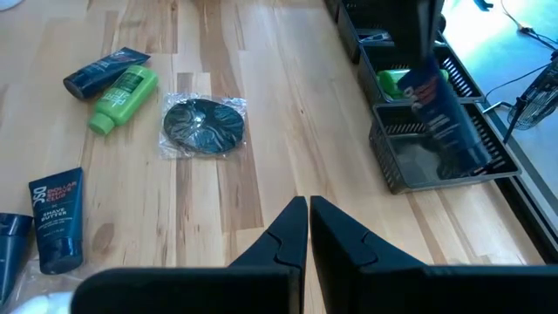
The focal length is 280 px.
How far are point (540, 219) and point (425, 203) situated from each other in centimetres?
13.8

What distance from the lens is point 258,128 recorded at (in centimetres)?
36.2

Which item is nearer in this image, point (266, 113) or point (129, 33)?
point (266, 113)

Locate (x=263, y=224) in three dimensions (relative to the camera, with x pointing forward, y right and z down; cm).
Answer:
(29.9, -2.2, 7.1)

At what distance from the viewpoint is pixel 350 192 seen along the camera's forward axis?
336 millimetres

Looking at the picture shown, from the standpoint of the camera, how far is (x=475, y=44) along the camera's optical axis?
7.029ft

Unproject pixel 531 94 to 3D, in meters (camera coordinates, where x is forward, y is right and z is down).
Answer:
(1.366, 1.199, -0.302)

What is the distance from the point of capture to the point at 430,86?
242 mm

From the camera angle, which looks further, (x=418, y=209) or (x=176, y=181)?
(x=418, y=209)

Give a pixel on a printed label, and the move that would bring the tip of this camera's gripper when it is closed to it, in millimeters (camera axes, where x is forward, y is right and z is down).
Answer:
(122, 98), offset (213, -197, -85)

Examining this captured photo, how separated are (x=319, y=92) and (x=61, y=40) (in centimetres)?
36.4

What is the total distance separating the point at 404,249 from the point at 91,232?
0.320 metres

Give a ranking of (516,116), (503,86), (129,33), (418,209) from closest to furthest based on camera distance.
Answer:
(418,209) < (129,33) < (516,116) < (503,86)

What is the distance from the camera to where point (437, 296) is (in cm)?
3.6

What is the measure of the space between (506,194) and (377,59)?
10.00 inches

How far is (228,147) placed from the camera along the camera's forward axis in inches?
13.22

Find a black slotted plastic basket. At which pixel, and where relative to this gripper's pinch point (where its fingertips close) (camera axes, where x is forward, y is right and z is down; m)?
(436, 161), offset (0.272, 0.194, -0.012)

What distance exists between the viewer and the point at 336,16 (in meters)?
0.497

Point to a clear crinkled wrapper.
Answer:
(203, 126)

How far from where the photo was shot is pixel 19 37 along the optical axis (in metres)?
0.374
